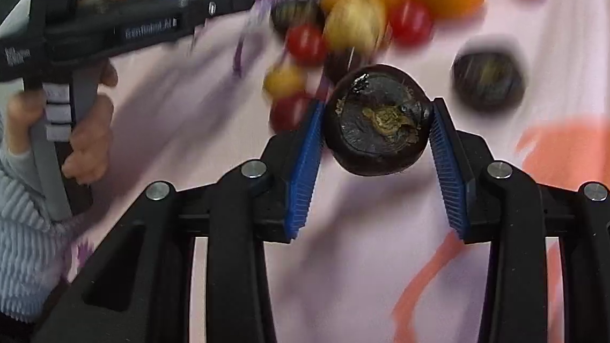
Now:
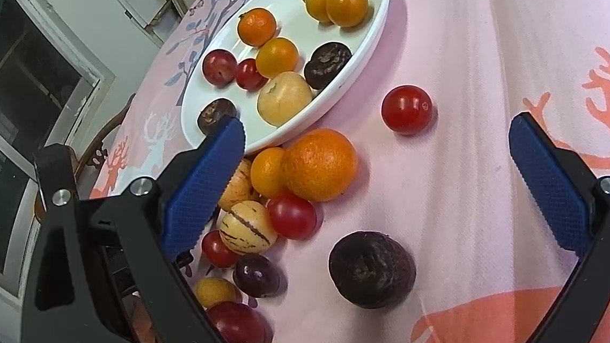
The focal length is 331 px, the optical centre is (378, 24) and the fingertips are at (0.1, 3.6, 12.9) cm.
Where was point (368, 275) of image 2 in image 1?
[497, 73]
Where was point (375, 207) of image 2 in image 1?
[488, 38]
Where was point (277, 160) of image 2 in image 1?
out of view
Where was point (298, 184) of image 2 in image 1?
out of view
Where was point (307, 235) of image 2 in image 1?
[417, 44]
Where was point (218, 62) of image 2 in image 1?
out of view
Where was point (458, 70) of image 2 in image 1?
out of view
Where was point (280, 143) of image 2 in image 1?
out of view
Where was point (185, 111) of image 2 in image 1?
out of view
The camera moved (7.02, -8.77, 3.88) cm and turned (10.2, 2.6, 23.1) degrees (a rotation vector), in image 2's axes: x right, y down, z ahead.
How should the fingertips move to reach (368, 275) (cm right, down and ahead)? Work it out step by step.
In image 1: (497, 73)
Lens distortion: too large to triangulate
Depth ≈ 12.2 cm
Right of the camera ≈ -0.5 cm
Down from the camera ≈ 11.7 cm
From the fingertips = (right, down, depth) − fingertips = (-0.5, 11.7, 12.2) − (0.1, 3.6, 12.9) = (-0.6, 8.1, -0.7) cm
Would closing now pinch that exact spot? no
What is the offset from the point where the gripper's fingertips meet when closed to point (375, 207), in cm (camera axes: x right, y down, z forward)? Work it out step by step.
In image 1: (488, 38)
Lens distortion: too large to triangulate
Depth ≈ 16.9 cm
Right of the camera ≈ -0.2 cm
Down from the camera ≈ 10.5 cm
From the fingertips = (right, down, depth) − fingertips = (-0.2, 10.5, 16.9) − (0.1, 3.6, 12.9) = (-0.3, 6.9, 4.0) cm
Would closing now pinch that exact spot? no
